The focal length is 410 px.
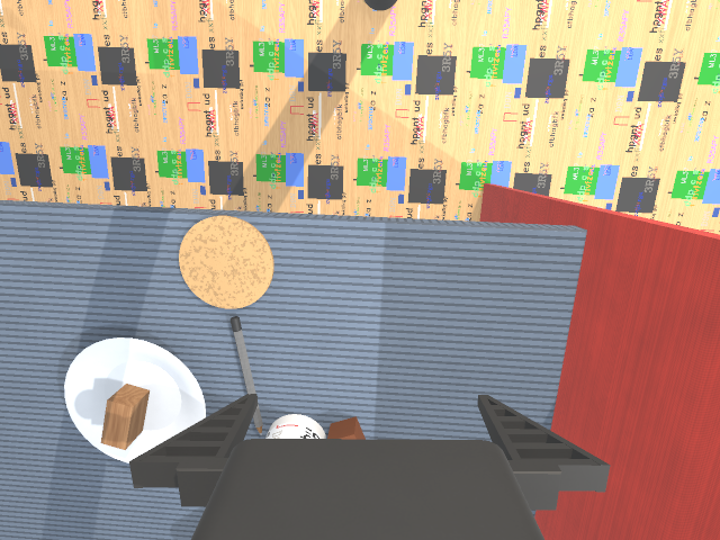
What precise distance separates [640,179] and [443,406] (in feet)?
2.93

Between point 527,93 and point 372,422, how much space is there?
0.86 meters

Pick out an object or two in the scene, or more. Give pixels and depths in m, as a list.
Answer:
- plate (140, 370): 0.457 m
- pencil (245, 367): 0.442 m
- block (125, 416): 0.432 m
- coaster (226, 262): 0.418 m

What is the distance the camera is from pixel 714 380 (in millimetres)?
302

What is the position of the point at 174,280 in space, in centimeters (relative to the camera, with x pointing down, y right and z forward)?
(1.1, -19.4, 43.1)

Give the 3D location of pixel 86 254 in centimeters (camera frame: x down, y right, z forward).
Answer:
(-1.6, -28.6, 42.9)

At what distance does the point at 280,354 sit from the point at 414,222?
202mm

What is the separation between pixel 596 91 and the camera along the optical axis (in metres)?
0.96

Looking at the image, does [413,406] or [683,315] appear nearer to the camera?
[683,315]

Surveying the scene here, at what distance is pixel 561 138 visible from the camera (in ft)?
3.25

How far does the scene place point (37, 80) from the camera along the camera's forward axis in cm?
102.8

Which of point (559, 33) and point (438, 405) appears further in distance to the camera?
point (559, 33)

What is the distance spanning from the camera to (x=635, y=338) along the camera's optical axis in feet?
1.31

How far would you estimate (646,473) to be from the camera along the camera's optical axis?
0.37 meters

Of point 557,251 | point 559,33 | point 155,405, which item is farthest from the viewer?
point 559,33

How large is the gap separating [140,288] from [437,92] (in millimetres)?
817

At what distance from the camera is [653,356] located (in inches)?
14.61

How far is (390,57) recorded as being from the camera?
968 mm
